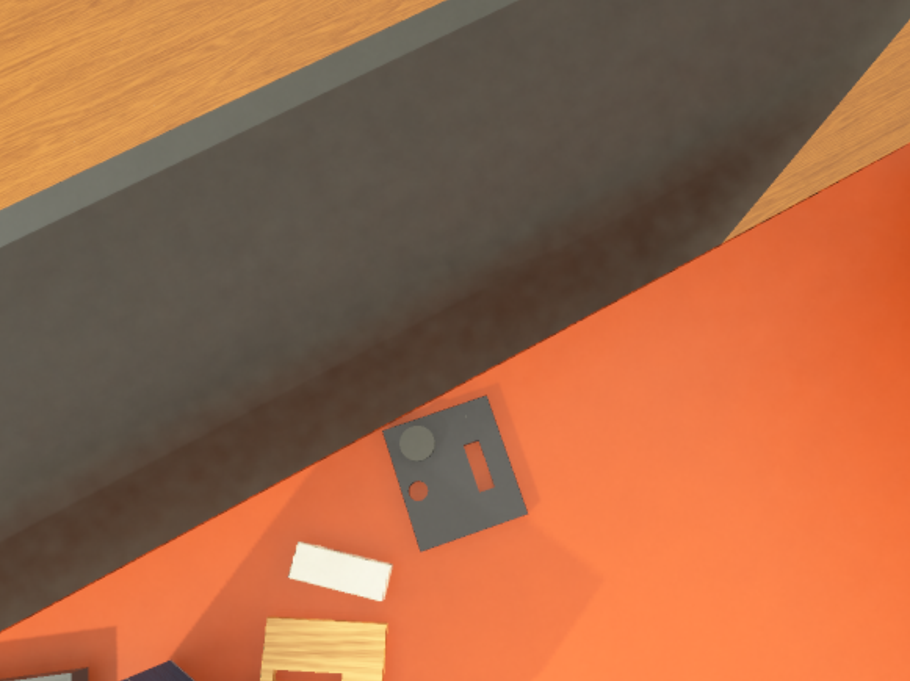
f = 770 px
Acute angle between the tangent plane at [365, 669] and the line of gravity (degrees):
90
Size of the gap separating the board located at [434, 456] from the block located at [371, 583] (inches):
1
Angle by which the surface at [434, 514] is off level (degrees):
0
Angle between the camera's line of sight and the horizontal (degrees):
76
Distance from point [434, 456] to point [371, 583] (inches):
5
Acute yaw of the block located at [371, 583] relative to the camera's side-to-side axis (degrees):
14
